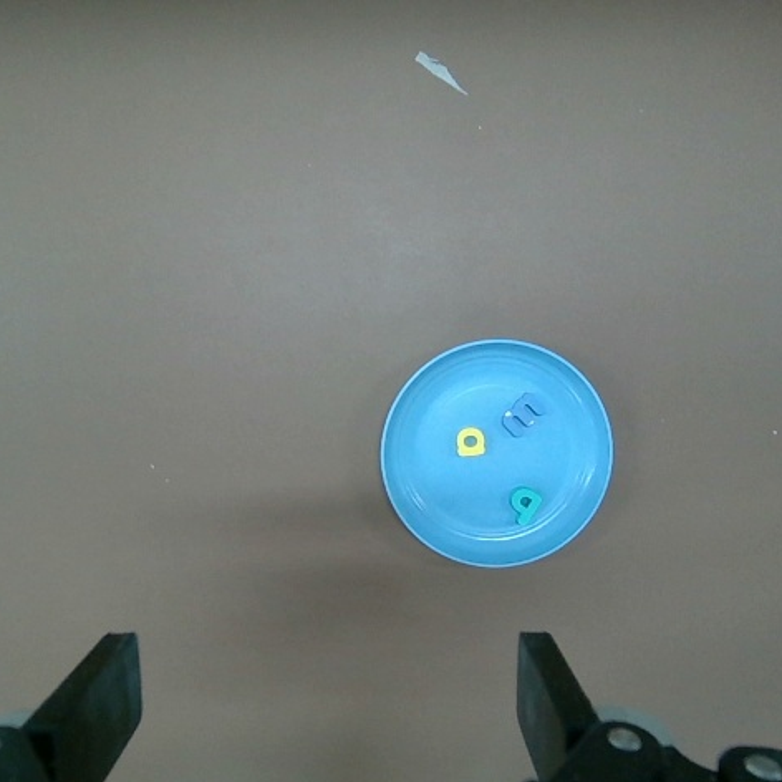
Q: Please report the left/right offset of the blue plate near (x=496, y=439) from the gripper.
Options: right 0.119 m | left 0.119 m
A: right 0.119 m
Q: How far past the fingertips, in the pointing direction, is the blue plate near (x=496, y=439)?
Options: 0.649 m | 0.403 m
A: 0.403 m
